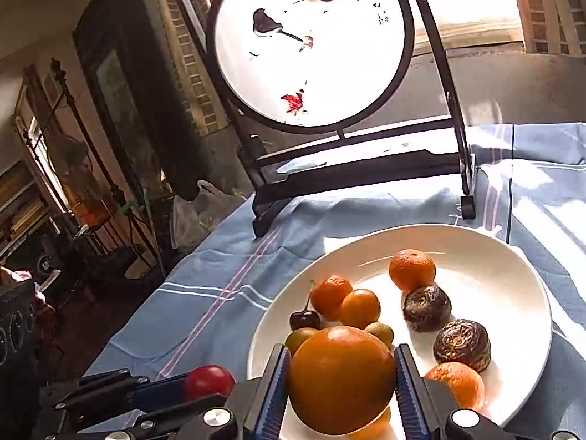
If paper is unrolled rightward across the image from beyond both, which of the dark fruit at (424, 306) or the red tomato at (203, 381) vanishes under it second?
Options: the dark fruit | the red tomato

the dark fruit

To make space for a caption beside the dark fruit at (424, 306), away from the red tomato at (203, 381), should the image be padded on the left or right edge?
Options: right | left

right

Which half of the photo, left or right, would you crop off to keep the part of the white plate at (493, 286)?
Options: right | left

left

If a hook dragged the white plate at (493, 286) horizontally until it lined up with the picture's centre, would it move left or right?
Options: right | left

left

